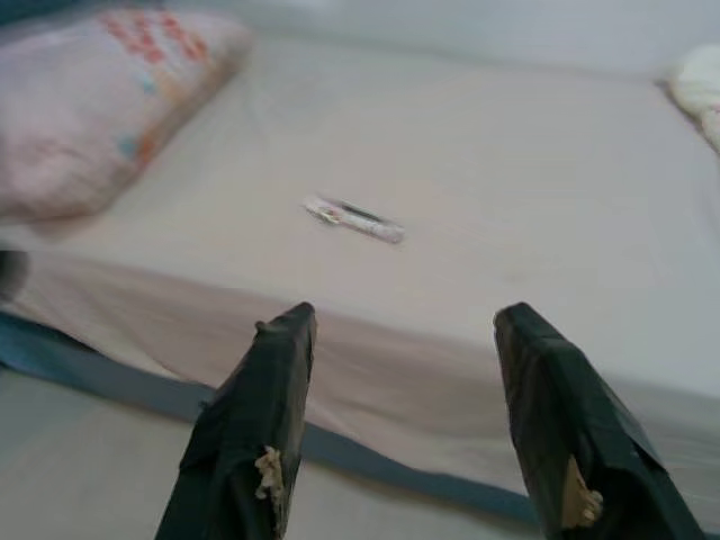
**Question:** In this image, is the spot at (246, 69) over 94 inches away from the camera? Format: JSON
**Answer:** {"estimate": false}

**Question:** Is it the spot at (414, 381) or the spot at (155, 46) that's farther from the camera? Format: JSON
**Answer:** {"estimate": "spot at (155, 46)"}

**Question:** How far away from the viewer does the spot at (379, 308) sit? [inches] Format: JSON
**Answer:** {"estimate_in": 20.2}

**Question:** Depth estimate for the spot at (717, 408), please. [inches] Format: JSON
**Answer:** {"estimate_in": 16.9}

**Question:** Estimate the true distance between the spot at (434, 375) and the spot at (155, 46). [inches] Format: JSON
**Answer:** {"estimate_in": 28.0}

**Question:** So how far away from us is the spot at (532, 298) in this picture? [inches] Format: JSON
**Answer:** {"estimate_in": 20.4}

**Question:** Estimate the distance that separates the spot at (532, 298) and the spot at (379, 308). [inches] Format: JSON
**Answer:** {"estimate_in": 6.9}

**Question:** What's the range from the camera to the spot at (434, 375)? [inches] Format: JSON
**Answer:** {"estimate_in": 19.8}

